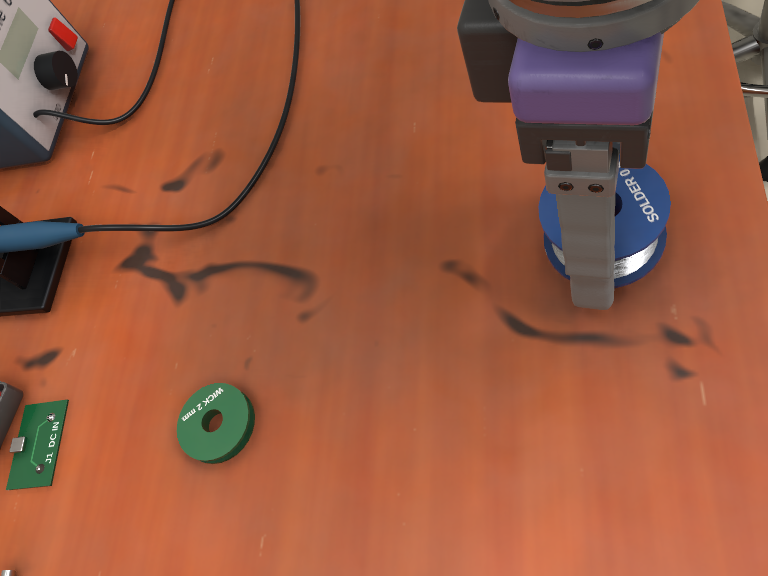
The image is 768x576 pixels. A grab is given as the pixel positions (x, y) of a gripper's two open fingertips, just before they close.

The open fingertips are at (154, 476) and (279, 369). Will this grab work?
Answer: Yes

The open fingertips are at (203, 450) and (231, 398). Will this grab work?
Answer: No

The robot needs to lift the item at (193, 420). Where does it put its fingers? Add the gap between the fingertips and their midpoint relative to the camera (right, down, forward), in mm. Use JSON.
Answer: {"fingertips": [[184, 478], [249, 372]], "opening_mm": 64, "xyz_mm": [-89, 73, 368]}

